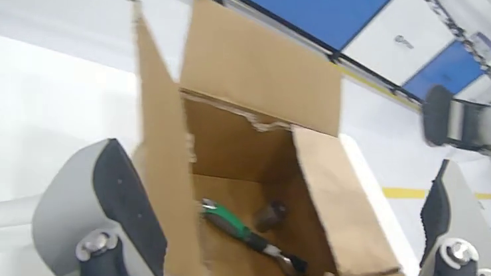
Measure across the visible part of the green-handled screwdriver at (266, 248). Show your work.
True span ≈ 19.1 cm
Endpoints: (201, 204), (304, 274)
Span in pixels = √((304 − 201)² + (274 − 204)²) = 125 px
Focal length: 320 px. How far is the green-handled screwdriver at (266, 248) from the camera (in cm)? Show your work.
Depth = focal length × true span / span in pixels = 320 × 19.1 / 125 = 48.9 cm
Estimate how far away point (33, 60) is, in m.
0.440
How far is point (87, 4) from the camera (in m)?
1.514
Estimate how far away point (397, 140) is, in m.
3.289
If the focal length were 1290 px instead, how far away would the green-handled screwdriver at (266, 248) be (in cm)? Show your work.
Depth = focal length × true span / span in pixels = 1290 × 19.1 / 125 = 197.1 cm
